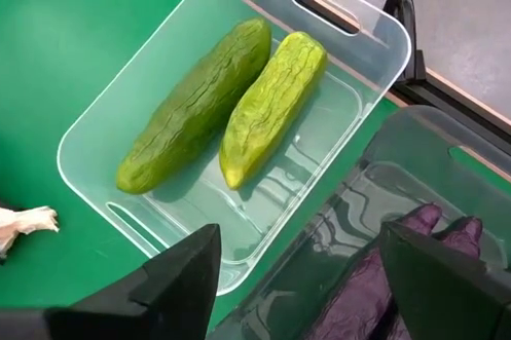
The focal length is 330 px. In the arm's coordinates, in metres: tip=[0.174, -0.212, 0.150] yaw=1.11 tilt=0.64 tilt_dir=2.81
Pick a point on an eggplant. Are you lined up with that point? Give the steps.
Eggplant: pixel (342, 328)
Where the gripper would land, going straight down: (295, 260)
Offset right in the image ≈ 0.027 m
Offset up in the image ≈ -0.041 m
Image right, in the arm's axes = (cos(yaw), sin(yaw)) = (cos(1.11), sin(1.11)) = (0.445, 0.896)
Image up, in the arm's axes = (-sin(yaw), cos(yaw)) = (-0.896, 0.445)
Move = offset right · image right + offset up · image up = 0.027 · (0.445, 0.896) + (-0.041) · (-0.896, 0.445) = (0.049, 0.006) m
Target = tip + move = (0.174, -0.212) + (0.049, 0.006) = (0.223, -0.206) m
Distance to move = √(0.049² + 0.006²) = 0.049 m
Lined up (within 0.02 m)? 0.049 ≥ 0.02, so no
